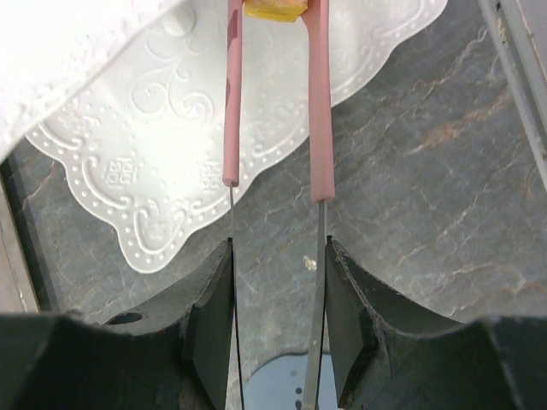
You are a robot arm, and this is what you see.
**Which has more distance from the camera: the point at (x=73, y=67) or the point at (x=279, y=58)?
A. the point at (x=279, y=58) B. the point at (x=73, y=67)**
A

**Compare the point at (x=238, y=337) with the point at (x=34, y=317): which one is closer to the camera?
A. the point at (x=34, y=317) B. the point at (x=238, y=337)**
A

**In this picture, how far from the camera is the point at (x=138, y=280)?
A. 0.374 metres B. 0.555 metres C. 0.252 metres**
C

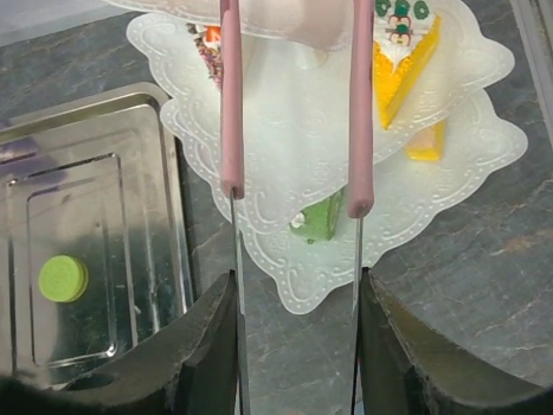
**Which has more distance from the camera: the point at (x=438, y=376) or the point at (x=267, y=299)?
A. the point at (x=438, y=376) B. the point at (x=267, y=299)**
B

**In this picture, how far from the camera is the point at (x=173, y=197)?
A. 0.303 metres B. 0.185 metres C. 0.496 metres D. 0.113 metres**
C

